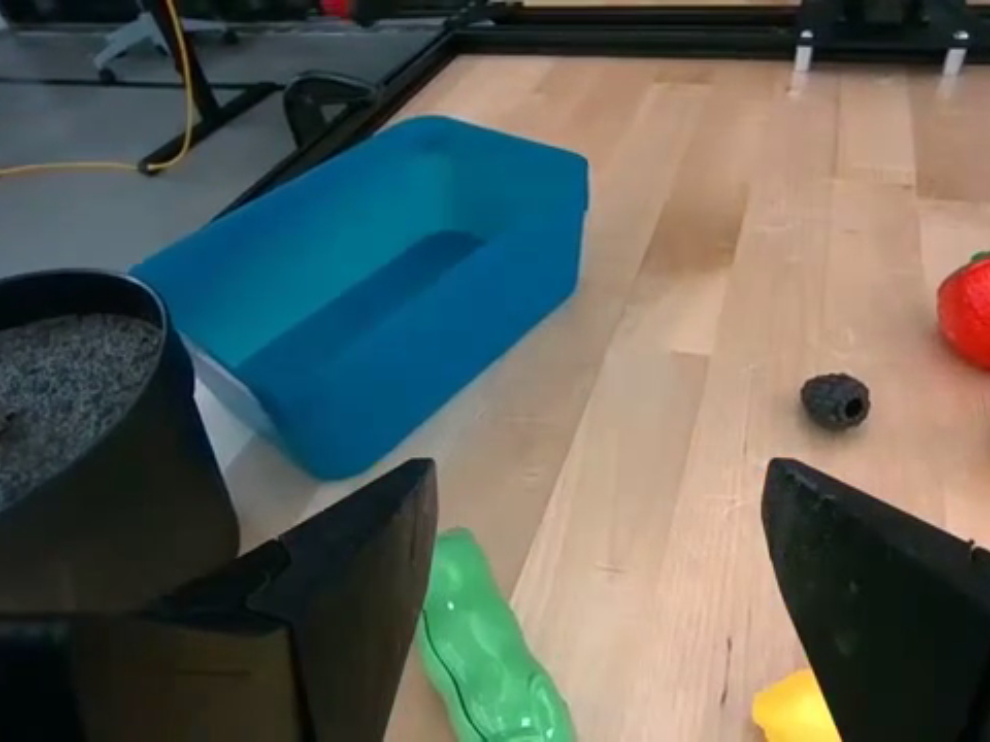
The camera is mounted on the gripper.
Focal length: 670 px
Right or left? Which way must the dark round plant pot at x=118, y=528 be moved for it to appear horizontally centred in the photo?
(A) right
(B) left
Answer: (A)
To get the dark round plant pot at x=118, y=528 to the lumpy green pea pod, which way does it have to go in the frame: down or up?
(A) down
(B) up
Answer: (A)
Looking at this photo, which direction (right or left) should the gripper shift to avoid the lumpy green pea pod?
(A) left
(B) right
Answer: (B)
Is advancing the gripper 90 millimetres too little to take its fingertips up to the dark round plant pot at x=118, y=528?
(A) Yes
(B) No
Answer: (B)
